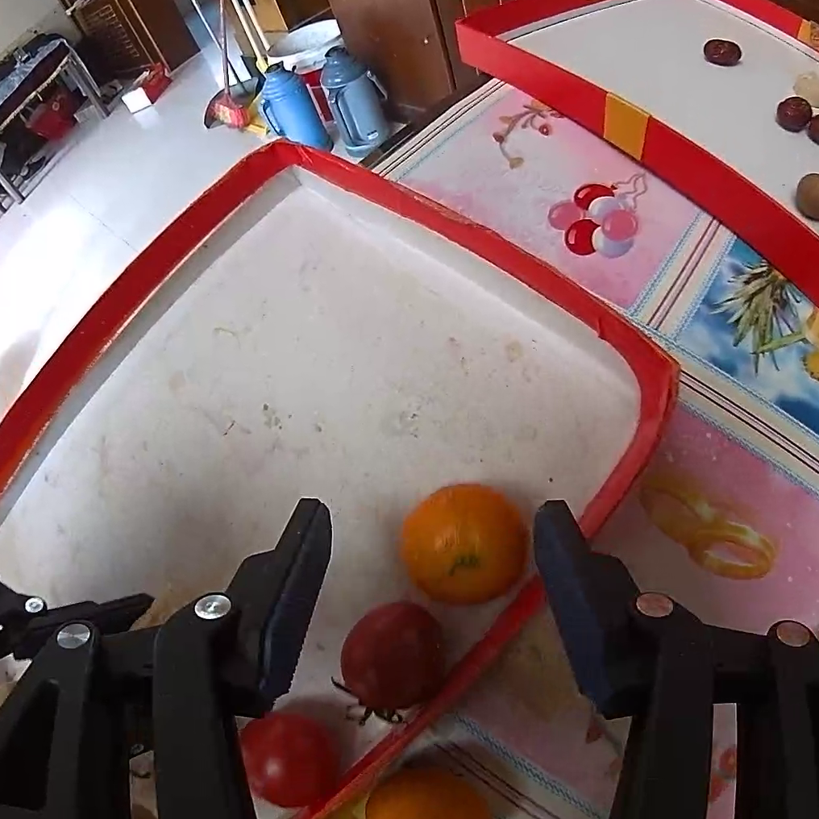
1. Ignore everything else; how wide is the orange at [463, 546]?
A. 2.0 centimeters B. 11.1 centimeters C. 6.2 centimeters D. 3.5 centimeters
D
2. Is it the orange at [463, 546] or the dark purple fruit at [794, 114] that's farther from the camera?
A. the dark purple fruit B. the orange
A
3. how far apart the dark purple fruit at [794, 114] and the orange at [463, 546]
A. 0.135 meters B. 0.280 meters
B
